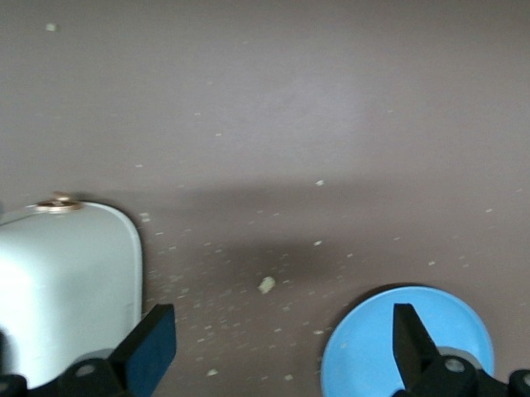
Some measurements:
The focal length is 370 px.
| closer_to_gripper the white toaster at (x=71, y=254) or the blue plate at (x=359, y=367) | The white toaster. |
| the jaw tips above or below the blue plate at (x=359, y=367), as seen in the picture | Above. |
